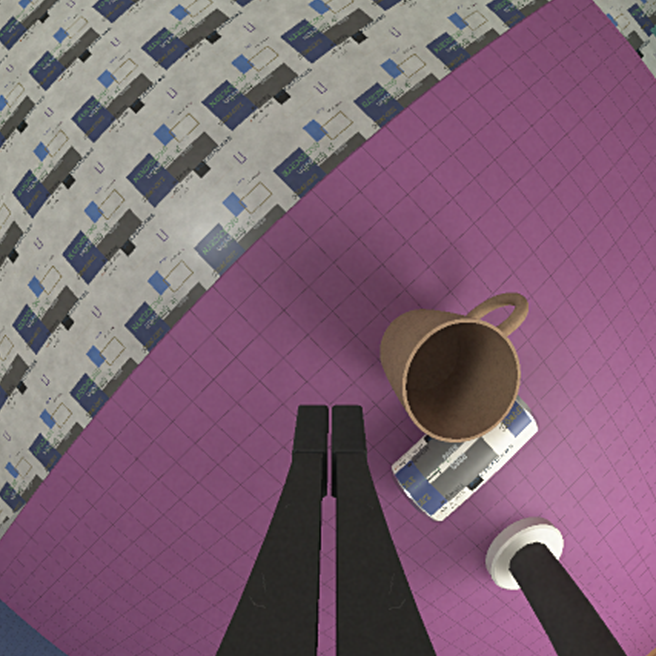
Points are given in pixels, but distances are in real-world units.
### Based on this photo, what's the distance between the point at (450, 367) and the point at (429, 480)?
10 centimetres

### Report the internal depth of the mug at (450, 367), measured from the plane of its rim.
11 centimetres

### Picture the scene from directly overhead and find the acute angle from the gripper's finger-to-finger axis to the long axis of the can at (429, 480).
45°

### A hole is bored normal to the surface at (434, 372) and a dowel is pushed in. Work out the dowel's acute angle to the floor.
90°

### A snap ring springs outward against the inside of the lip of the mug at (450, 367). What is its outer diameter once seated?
8 centimetres

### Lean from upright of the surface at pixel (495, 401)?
0°

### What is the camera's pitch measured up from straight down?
8°

